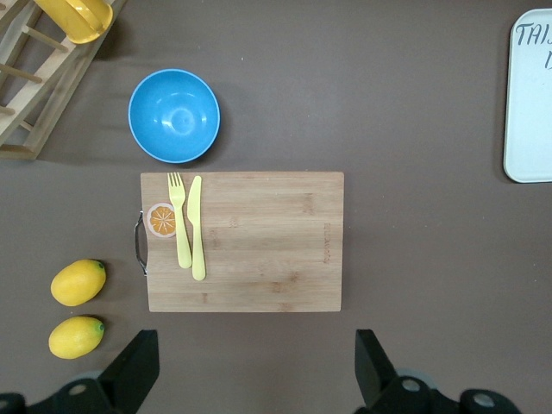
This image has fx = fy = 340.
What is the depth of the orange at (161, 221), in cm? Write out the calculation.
Physical size ≈ 5.6 cm
Endpoints: (161, 203), (161, 236)
Size in pixels = 236 − 203 = 33 px
Distance from the camera = focal length × physical size ÷ size in pixels = 340 × 5.6 ÷ 33 = 57.7 cm
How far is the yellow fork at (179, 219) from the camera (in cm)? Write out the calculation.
Physical size ≈ 15.7 cm
Endpoints: (175, 173), (184, 267)
Size in pixels = √((184 − 175)² + (267 − 173)²) = 94 px
Distance from the camera = focal length × physical size ÷ size in pixels = 340 × 15.7 ÷ 94 = 56.8 cm
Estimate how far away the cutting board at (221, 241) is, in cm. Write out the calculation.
Physical size ≈ 32.4 cm
Endpoints: (147, 241), (341, 241)
Size in pixels = 341 − 147 = 194 px
Distance from the camera = focal length × physical size ÷ size in pixels = 340 × 32.4 ÷ 194 = 56.8 cm
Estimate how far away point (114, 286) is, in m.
0.581
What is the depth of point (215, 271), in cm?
56.3
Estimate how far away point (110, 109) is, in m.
0.540
